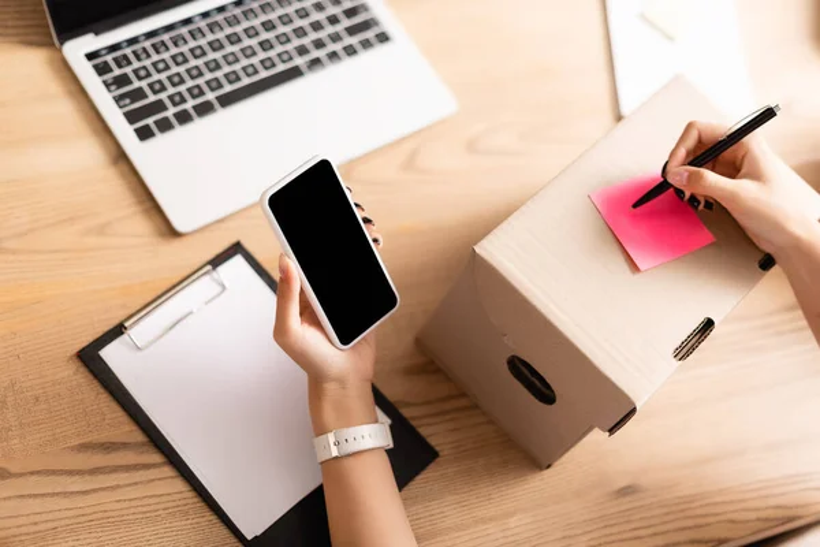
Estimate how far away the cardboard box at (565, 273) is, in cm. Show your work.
Endpoints: (718, 110), (450, 378)
Actual size: about 29.7 cm
Size in pixels = sqrt((718 - 450)^2 + (378 - 110)^2) = 379 px
Focal length: about 750 px
Distance = focal length * actual size / size in pixels = 750 * 29.7 / 379 = 58.8 cm
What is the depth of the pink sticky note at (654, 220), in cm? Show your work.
Endpoints: (625, 180), (679, 257)
Actual size: about 7.6 cm
Size in pixels = sqrt((679 - 625)^2 + (257 - 180)^2) = 94 px
Distance = focal length * actual size / size in pixels = 750 * 7.6 / 94 = 60.6 cm
